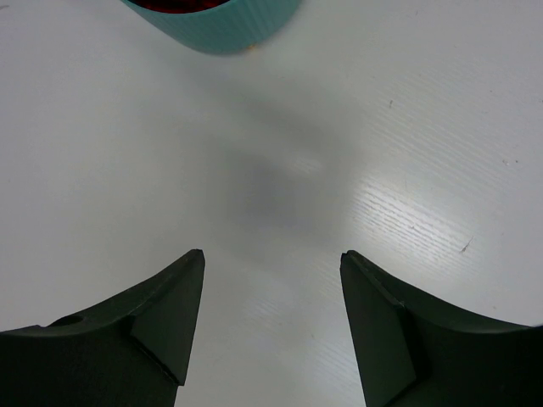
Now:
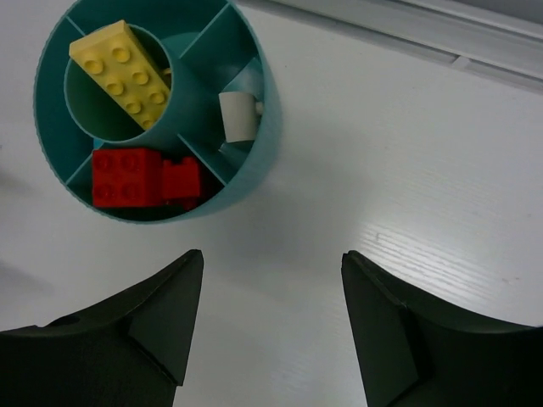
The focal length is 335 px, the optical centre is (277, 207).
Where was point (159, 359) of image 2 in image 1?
on the gripper
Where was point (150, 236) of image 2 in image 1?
[164, 78]
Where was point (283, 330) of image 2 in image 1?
[284, 185]
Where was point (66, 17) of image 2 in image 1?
out of view
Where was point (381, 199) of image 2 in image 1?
[401, 65]
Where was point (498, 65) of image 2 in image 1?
out of view
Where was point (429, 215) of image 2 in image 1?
[446, 87]
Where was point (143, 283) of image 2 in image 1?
on the gripper
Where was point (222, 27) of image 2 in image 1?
out of view
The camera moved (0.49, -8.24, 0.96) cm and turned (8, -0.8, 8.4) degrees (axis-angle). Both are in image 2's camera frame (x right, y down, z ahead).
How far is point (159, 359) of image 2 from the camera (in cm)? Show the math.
Same point in image 1: it moves with the camera, so can't triangulate
Estimated depth ~ 9.2 cm
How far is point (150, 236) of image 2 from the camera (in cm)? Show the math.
Same point in image 1: (164, 78)
Lens distortion: small
With the camera's turn undone = (164, 78) rotated by (-8, 0.8, -8.4) degrees = (160, 146)
Shift in y = 146 - 236 = -90 px
Pixels from centre = 146 - 207 = -61 px
Depth = (focal length * move down - pixels from centre * move ahead) / shift = (335 * (-8.24) - (-61) * 0.96) / (-90) = (-2760.4 - (-58.56)) / (-90) = -2701.84 / (-90) = 30.0 cm
